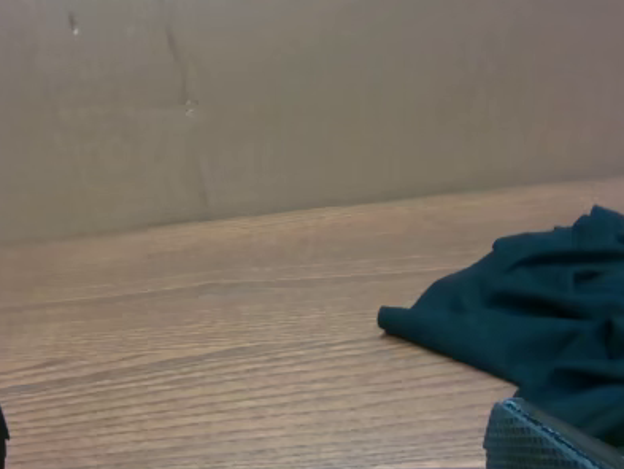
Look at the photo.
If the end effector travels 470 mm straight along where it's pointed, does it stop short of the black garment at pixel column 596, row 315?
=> no
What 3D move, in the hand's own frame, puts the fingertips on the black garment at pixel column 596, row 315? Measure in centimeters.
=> 23.4 cm to the right / 11.9 cm down / 21.9 cm forward
